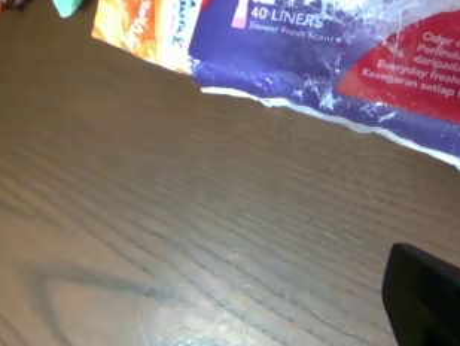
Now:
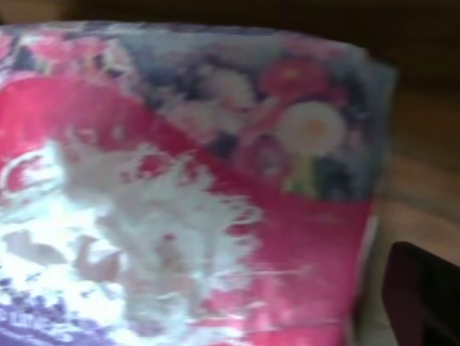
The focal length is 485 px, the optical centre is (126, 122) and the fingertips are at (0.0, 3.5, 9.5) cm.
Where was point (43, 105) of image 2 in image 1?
out of view
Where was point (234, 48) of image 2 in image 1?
out of view
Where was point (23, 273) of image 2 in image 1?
out of view
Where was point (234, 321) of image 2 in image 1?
out of view
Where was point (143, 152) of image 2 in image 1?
out of view
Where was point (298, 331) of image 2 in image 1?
out of view
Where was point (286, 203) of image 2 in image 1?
out of view
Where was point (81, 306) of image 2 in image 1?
[335, 0]
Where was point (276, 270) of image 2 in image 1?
out of view
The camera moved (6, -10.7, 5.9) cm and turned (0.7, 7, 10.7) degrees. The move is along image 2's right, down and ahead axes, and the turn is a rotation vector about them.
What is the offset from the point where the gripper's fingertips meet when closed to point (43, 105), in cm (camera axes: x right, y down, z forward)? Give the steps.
Same point in image 1: out of view, so can't triangulate
Depth ≈ 14.0 cm
Right of the camera = (x − centre x) × depth ÷ focal length = (43 − 126) × 14.0 ÷ 485 = -2.4 cm
Down from the camera = (y − centre y) × depth ÷ focal length = (105 − 122) × 14.0 ÷ 485 = -0.5 cm
From the fingertips = (right, down, depth) − fingertips = (-2.4, -0.5, 14.0) − (0.0, 3.5, 9.5) = (-2.4, -4.0, 4.5) cm
Between the fingers? no
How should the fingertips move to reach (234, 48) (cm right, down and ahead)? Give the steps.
Same point in image 1: out of view, so can't triangulate
Depth ≈ 12.4 cm
Right of the camera = (x − centre x) × depth ÷ focal length = (234 − 126) × 12.4 ÷ 485 = 2.8 cm
Down from the camera = (y − centre y) × depth ÷ focal length = (48 − 122) × 12.4 ÷ 485 = -1.9 cm
From the fingertips = (right, down, depth) − fingertips = (2.8, -1.9, 12.4) − (0.0, 3.5, 9.5) = (2.8, -5.4, 2.9) cm
Between the fingers? no
